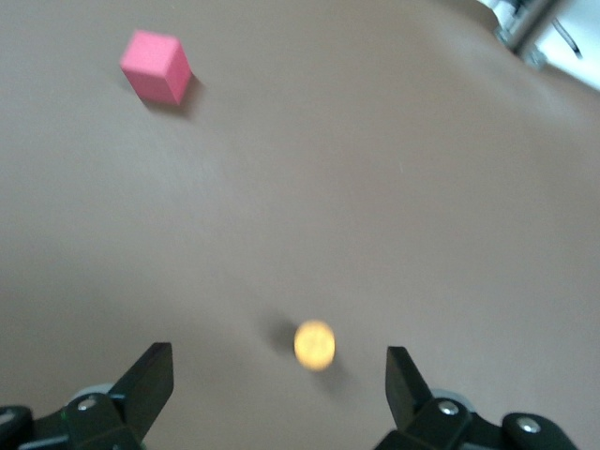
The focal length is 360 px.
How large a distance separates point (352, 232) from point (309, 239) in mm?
55

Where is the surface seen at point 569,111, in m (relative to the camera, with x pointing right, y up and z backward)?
(0.379, 0.168, -0.512)

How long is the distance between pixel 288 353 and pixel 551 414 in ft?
0.976

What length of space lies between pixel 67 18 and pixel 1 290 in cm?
41.1

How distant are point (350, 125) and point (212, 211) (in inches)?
8.67

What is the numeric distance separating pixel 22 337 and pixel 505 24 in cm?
77.8

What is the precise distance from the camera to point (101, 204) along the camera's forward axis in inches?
18.12

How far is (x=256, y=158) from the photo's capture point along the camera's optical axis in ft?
1.585

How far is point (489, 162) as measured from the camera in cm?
48.7

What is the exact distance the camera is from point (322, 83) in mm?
520

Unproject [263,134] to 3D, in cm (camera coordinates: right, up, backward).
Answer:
(-5.3, 12.8, -49.4)

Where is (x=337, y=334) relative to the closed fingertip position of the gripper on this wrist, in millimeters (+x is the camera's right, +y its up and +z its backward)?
(51, -59, -254)

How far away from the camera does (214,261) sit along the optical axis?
441mm

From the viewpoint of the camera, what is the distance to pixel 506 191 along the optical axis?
475mm

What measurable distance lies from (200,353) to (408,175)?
0.339 metres

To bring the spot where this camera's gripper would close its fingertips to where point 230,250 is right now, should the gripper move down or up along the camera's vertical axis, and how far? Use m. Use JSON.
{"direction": "up", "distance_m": 0.036}

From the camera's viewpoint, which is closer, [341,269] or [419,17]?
[341,269]

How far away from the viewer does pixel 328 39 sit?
21.38 inches

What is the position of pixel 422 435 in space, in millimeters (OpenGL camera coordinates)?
(29, -51, -89)

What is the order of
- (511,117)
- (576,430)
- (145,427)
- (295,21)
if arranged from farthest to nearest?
(295,21), (511,117), (576,430), (145,427)

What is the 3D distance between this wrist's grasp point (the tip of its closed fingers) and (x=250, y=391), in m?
0.266

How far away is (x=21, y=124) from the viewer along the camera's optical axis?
49.3 cm

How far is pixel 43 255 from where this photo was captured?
0.440m

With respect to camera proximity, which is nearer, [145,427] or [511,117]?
[145,427]

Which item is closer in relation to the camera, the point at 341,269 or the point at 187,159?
the point at 341,269

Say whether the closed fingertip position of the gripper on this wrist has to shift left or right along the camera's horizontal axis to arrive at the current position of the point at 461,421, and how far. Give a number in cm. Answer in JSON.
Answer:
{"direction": "right", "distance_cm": 5.4}

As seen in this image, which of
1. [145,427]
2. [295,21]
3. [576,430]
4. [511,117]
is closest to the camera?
[145,427]
